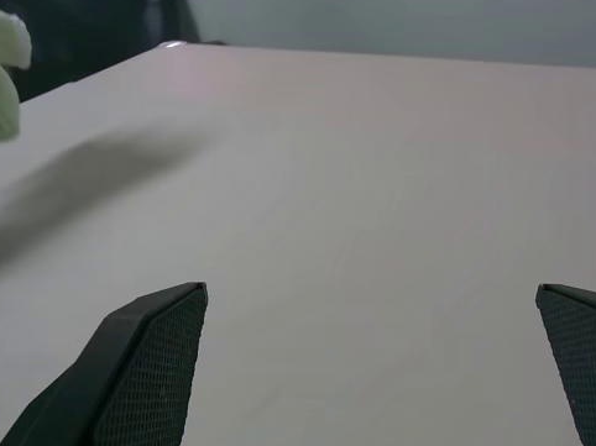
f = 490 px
Point (x=162, y=394) sits 77 millimetres from the camera.
Given point (x=76, y=218) and point (x=41, y=281), the farther one from the lens is point (x=76, y=218).
From point (x=162, y=394) to point (x=560, y=344) it is 74 millimetres.
